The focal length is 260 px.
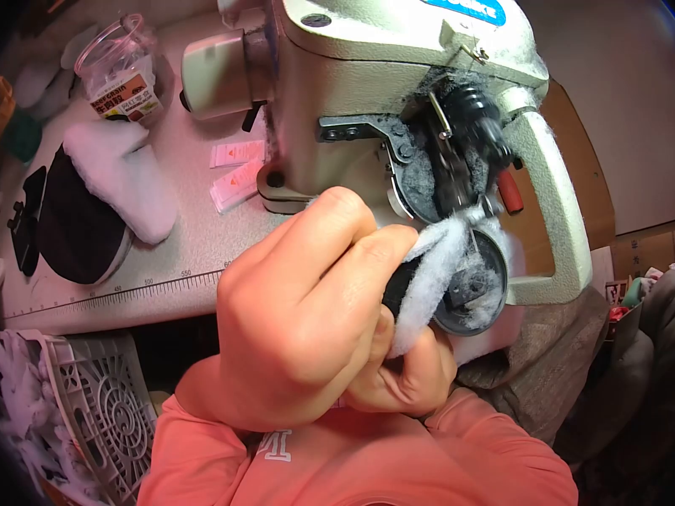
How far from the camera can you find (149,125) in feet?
0.78

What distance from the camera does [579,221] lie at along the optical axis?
83 millimetres

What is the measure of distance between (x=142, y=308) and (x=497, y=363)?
420 millimetres

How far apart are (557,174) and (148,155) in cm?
35.3

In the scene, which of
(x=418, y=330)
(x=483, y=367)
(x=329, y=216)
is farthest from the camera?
(x=483, y=367)

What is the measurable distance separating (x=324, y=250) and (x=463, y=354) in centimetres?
18.0

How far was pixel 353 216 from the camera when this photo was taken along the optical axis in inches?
3.34

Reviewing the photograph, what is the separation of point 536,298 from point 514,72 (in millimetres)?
122

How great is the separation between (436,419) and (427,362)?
20.7 centimetres

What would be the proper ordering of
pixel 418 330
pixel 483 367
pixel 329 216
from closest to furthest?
1. pixel 329 216
2. pixel 418 330
3. pixel 483 367

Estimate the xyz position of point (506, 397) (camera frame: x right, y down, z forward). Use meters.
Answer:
(0.256, 0.226, 0.290)

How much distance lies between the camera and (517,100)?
0.09 meters

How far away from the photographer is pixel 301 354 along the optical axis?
6.7 centimetres

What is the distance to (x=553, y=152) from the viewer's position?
8.8 cm

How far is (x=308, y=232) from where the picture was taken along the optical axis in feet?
0.26

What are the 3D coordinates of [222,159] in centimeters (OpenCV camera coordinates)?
(-12.8, -10.2, 25.3)

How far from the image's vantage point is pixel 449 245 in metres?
0.11

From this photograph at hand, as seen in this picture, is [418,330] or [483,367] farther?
[483,367]

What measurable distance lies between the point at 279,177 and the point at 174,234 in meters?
0.14

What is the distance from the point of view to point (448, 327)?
0.12 metres

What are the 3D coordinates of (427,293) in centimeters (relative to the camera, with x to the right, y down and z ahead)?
(4.1, 1.9, 11.2)
